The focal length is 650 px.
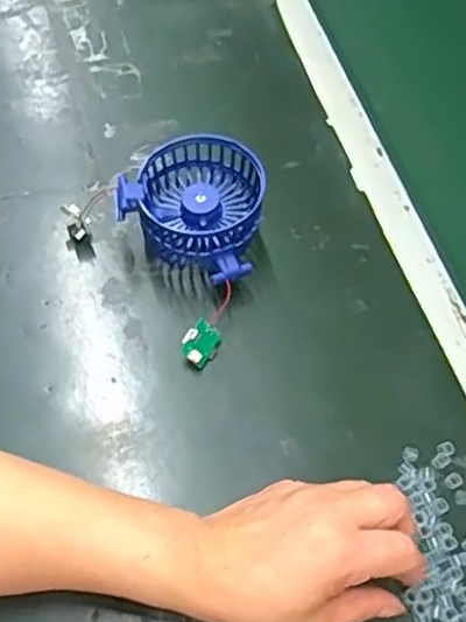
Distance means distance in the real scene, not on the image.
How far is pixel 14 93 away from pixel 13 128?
0.124 ft

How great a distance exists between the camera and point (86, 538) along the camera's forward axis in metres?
0.324

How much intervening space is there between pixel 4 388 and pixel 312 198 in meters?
0.282

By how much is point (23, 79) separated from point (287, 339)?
328mm

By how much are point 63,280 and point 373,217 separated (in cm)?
24.5

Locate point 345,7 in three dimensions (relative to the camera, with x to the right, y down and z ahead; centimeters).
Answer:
(12.4, -34.1, 80.1)

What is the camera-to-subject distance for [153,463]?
1.369ft

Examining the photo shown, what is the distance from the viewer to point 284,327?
19.18 inches

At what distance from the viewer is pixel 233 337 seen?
0.474 metres

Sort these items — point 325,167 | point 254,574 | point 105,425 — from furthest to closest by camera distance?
point 325,167
point 105,425
point 254,574

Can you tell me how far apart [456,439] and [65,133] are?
1.271 feet

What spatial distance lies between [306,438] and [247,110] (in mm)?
298

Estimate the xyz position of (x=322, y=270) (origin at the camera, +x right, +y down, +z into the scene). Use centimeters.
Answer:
(6.6, -2.9, 51.1)

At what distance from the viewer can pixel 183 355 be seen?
1.512ft

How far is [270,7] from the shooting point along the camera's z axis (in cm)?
65.6

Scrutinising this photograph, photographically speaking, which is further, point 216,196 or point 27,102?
point 27,102

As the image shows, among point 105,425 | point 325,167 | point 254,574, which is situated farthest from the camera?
point 325,167

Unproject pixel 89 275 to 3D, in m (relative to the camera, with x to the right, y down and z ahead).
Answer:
(-0.108, -0.026, 0.485)

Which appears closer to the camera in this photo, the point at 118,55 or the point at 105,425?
the point at 105,425

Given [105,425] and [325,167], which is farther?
[325,167]

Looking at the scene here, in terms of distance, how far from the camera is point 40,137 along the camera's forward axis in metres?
0.550

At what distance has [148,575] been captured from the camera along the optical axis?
0.329 meters

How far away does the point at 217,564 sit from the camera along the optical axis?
33.6 centimetres
